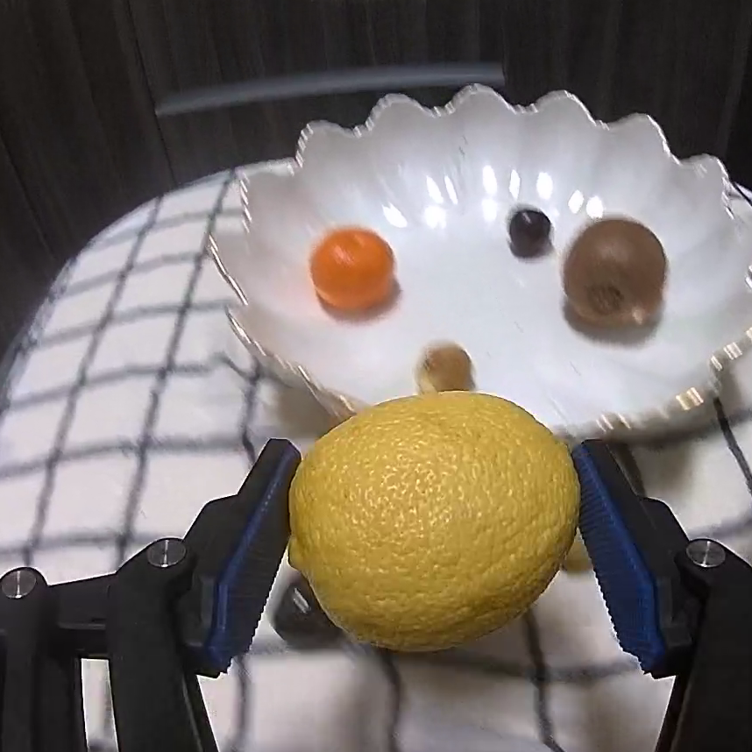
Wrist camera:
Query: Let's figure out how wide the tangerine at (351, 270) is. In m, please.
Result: Roughly 0.045 meters.
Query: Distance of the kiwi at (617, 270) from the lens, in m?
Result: The kiwi at (617, 270) sits about 0.255 meters away.
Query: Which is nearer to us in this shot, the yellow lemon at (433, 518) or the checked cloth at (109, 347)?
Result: Should be the yellow lemon.
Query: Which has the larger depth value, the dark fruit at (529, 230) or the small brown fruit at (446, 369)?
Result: Probably the dark fruit.
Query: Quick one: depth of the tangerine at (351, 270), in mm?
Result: Around 281 millimeters.
